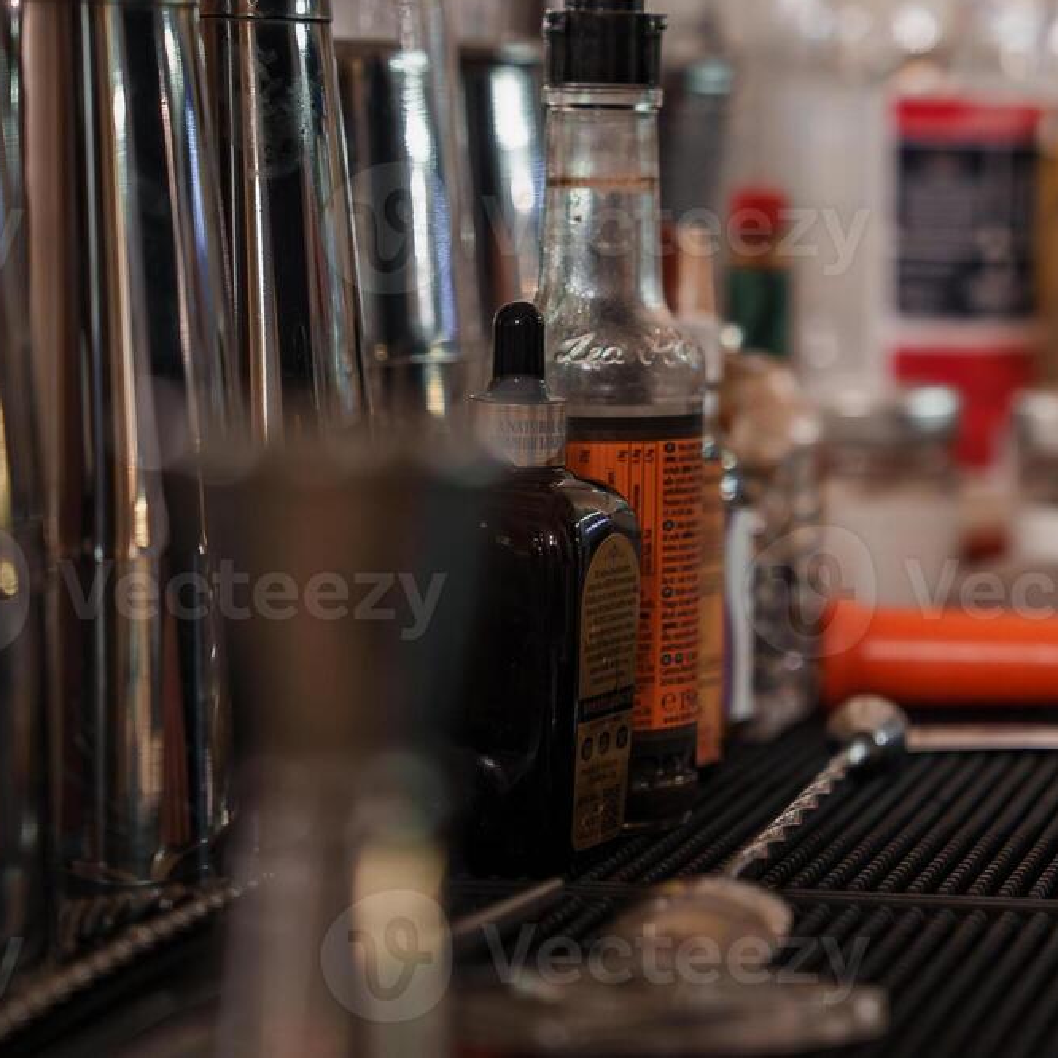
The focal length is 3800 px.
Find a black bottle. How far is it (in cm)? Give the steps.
Position in the image: (543, 637)
Opposite edges: (524, 299), (548, 869)
Apparent size = √((548 − 524)² + (869 − 299)²) = 571 px
Actual size ≈ 11.1 cm
Depth = focal length × actual size / apparent size = 3800 × 11.1 / 571 = 73.9 cm
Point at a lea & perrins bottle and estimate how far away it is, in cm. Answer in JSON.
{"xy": [629, 353], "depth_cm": 78.3}
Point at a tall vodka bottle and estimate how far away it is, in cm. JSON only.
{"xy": [917, 88], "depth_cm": 124.1}
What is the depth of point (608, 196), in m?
0.786
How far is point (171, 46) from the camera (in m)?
0.694
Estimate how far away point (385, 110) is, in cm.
78.9
